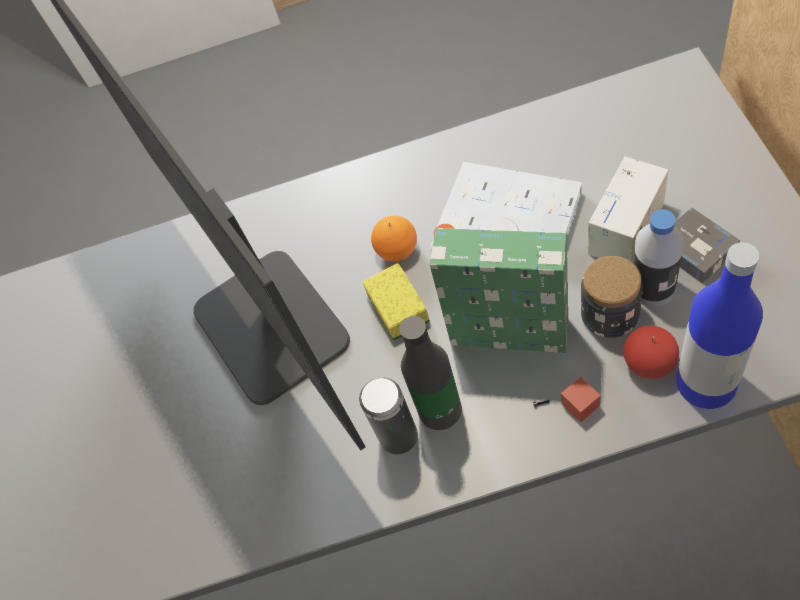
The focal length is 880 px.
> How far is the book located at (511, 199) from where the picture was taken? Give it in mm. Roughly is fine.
About 1309 mm.
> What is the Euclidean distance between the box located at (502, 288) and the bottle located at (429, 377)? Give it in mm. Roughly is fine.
Estimated: 143 mm.
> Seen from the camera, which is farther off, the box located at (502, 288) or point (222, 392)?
That would be point (222, 392).
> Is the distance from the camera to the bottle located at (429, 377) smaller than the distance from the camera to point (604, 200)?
Yes
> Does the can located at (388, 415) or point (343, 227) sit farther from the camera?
The more distant is point (343, 227).
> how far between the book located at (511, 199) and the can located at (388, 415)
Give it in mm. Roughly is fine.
Around 424 mm, point to point.
